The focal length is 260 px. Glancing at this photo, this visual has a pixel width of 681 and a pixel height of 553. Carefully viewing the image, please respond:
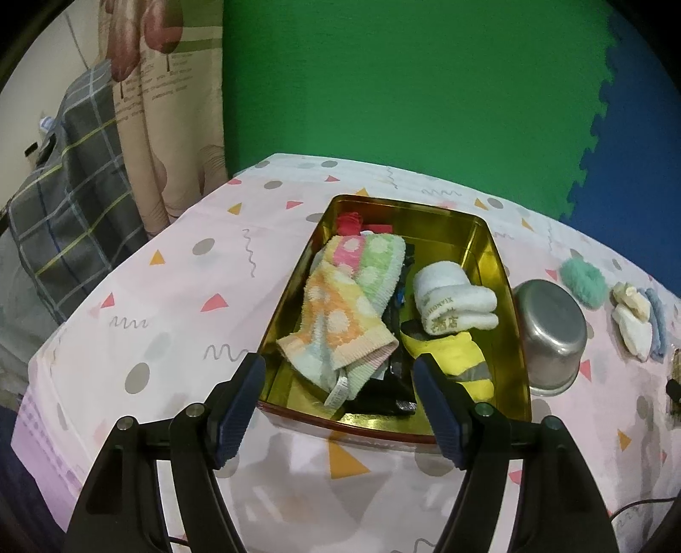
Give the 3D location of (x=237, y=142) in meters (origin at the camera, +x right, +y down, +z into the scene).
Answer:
(-0.258, -0.372, 0.556)

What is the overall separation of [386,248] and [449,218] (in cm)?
13.4

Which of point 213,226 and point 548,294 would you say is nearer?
point 548,294

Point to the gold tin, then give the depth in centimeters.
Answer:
[507, 298], 18.3 centimeters

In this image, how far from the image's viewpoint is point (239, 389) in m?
0.084

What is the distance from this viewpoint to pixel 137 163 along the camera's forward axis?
1.070 ft

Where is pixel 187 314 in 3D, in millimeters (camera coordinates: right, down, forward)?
(-147, 25, 224)

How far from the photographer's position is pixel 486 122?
32.7 centimetres

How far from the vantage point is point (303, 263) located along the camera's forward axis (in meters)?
0.213

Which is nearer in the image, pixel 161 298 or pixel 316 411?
pixel 316 411

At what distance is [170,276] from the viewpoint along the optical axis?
0.857 ft

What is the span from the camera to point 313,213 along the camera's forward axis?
1.106ft

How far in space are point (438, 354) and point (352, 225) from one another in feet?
0.482

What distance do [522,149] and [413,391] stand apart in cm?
44.3

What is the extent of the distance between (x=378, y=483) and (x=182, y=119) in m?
0.554

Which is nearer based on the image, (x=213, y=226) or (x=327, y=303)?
(x=327, y=303)

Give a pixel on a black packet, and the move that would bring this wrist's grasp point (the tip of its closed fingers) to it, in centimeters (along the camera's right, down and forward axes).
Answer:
(383,396), offset (3.0, 3.6, 3.0)

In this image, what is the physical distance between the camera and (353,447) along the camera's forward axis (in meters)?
0.154

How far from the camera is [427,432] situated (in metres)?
0.157
